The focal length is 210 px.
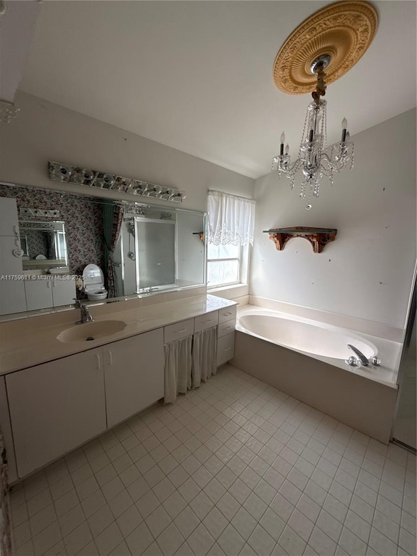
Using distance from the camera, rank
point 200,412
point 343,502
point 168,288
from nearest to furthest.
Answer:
1. point 343,502
2. point 200,412
3. point 168,288

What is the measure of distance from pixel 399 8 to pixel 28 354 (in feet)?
8.83

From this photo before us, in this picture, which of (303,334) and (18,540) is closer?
(18,540)

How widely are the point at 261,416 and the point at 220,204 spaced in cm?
228

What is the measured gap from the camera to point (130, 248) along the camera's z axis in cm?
200

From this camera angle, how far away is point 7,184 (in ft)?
4.49

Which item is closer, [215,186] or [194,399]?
[194,399]

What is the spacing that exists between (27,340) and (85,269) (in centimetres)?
61

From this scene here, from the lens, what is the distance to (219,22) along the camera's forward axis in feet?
3.51

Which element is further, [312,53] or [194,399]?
[194,399]

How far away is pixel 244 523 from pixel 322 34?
8.62ft

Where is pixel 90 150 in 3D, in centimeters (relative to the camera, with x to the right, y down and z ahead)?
(-93, -100, 167)

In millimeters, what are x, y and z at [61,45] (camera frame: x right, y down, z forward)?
(-765, -1210, 1105)

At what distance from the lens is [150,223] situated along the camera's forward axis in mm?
2133

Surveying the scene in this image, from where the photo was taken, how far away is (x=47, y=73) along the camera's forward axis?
49.8 inches

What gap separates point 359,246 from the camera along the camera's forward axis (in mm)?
2287

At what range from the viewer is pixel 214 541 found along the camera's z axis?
103cm

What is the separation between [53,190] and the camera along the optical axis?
1546 millimetres

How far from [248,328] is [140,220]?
1.94m

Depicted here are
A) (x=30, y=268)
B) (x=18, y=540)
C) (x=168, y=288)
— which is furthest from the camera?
(x=168, y=288)

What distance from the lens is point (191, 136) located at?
79.4 inches

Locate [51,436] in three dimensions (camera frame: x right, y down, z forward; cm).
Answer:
(-92, 93, 124)

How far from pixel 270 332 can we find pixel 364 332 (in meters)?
1.05
